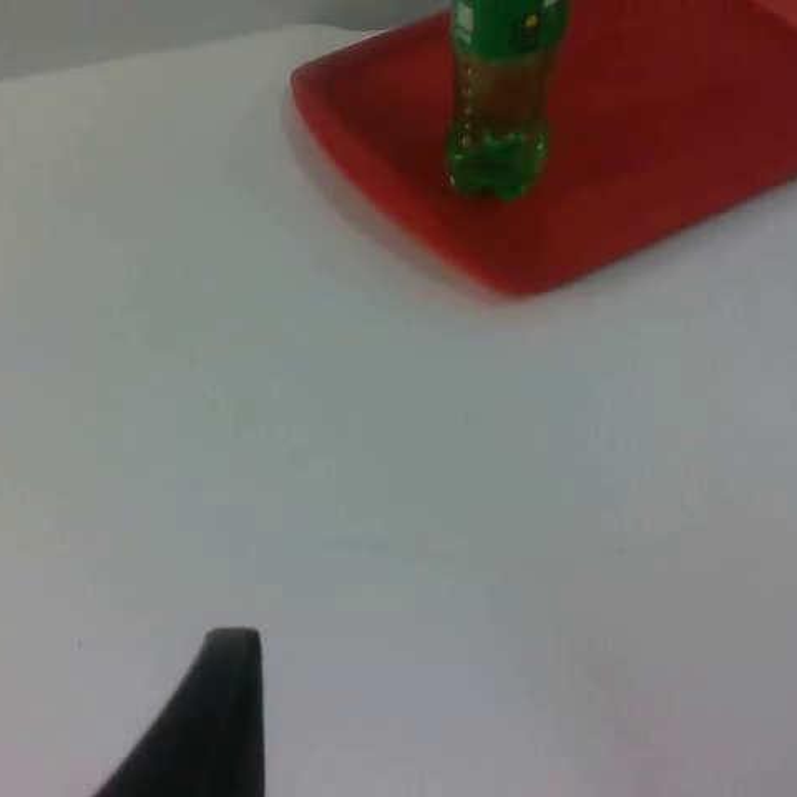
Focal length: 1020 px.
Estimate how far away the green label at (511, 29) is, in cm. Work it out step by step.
Actual span ≈ 5.7 cm
Opposite edges: (452, 29), (563, 29)
Apparent span = 563 - 452 = 111 px
Distance = focal length * actual span / apparent span = 1020 * 5.7 / 111 = 52.4 cm
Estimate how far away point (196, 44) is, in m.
0.747
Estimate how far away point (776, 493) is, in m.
0.469
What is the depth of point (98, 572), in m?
0.467
